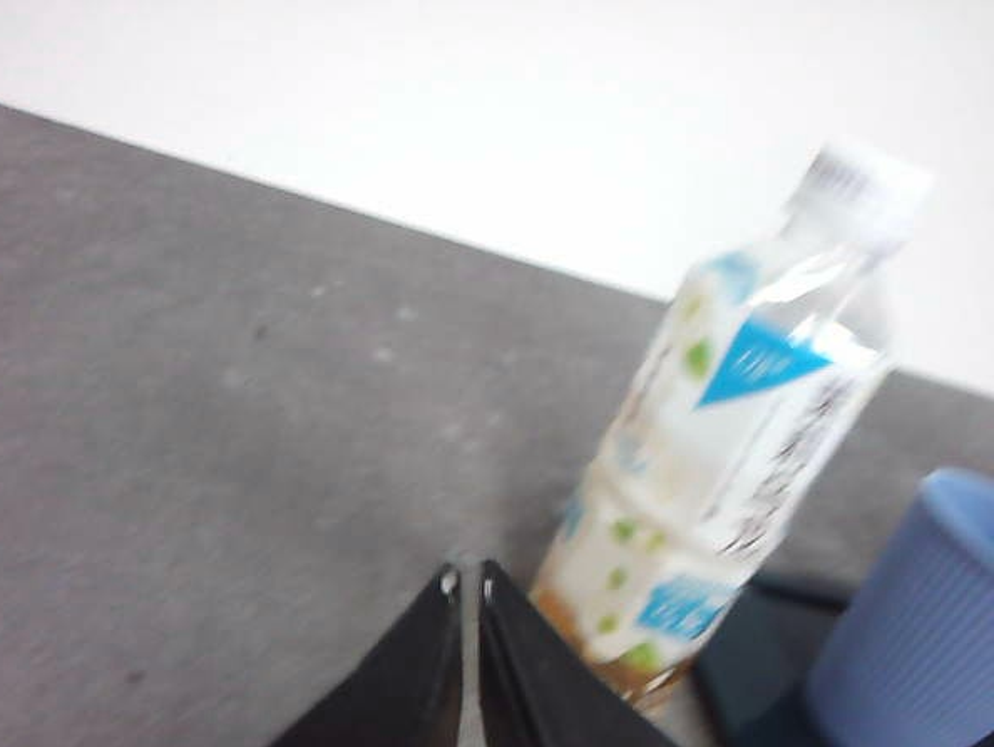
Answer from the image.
Prompt: How far past the fingertips, in the pointing direction, is the bottle at column 768, row 352? [cm]
Response: 8.8 cm forward.

Prompt: How far past the fingertips, in the pointing direction, is the cap at column 865, row 193? [cm]
Response: 9.7 cm forward.

Prompt: Q: lateral offset of the bottle at column 768, row 352 from the end effector's fingertips. [cm]
Response: It's 7.7 cm to the right.

Prompt: camera image wise should i go up or down to be aiming at the bottle at column 768, row 352
Response: Shift up.

